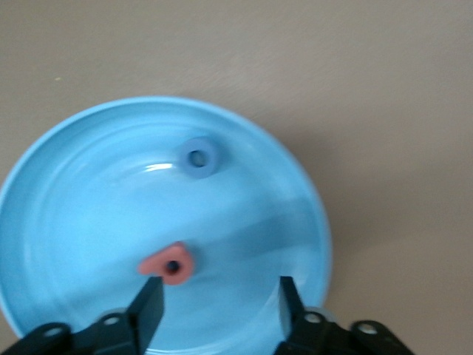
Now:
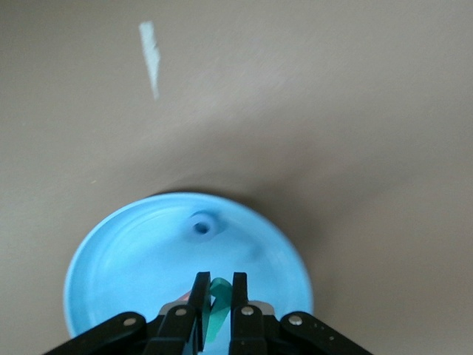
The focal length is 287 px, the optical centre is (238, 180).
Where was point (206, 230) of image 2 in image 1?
[204, 162]
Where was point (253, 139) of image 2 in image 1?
[280, 52]
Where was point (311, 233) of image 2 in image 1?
[334, 188]
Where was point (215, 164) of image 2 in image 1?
[226, 78]
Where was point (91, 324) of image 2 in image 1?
[25, 276]
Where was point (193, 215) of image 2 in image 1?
[188, 141]
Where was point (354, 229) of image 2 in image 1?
[386, 190]
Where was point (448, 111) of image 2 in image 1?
out of view
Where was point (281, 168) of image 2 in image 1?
[309, 97]
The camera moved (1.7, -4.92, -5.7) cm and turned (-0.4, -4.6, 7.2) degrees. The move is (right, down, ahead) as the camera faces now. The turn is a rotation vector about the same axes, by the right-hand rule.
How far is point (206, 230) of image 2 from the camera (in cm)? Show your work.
In image 1: (204, 162)
Lens distortion: small
Without the rotation = (204, 162) rotated by (0.4, 4.6, -7.2) degrees = (225, 163)
Shift in y = 163 - 230 = -67 px
Pixels from centre = 163 - 180 = -17 px
Depth = (focal length * move down - pixels from centre * move ahead) / shift = (287 * (-4.92) - (-17) * (-5.7)) / (-67) = (-1412.04 - 96.9) / (-67) = -1508.94 / (-67) = 22.5 cm
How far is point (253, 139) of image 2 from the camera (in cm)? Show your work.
In image 1: (280, 52)
Lens distortion: small
Without the rotation = (280, 52) rotated by (0.4, 4.6, -7.2) degrees = (287, 42)
Shift in y = 42 - 139 = -97 px
Pixels from centre = 42 - 180 = -138 px
Depth = (focal length * move down - pixels from centre * move ahead) / shift = (287 * (-4.92) - (-138) * (-5.7)) / (-97) = (-1412.04 - 786.6) / (-97) = -2198.64 / (-97) = 22.7 cm
